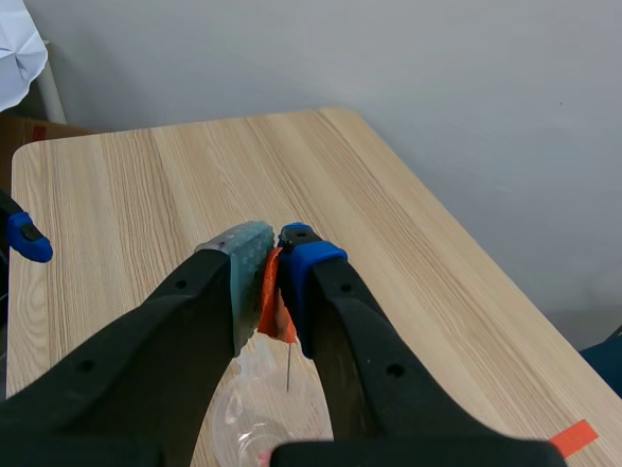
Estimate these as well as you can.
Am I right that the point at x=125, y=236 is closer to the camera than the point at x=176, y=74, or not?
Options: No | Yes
Yes
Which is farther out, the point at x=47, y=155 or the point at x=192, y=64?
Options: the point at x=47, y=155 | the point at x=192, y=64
the point at x=192, y=64
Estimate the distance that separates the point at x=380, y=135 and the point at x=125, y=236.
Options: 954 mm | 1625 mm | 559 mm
559 mm
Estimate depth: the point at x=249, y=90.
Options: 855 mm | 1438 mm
855 mm
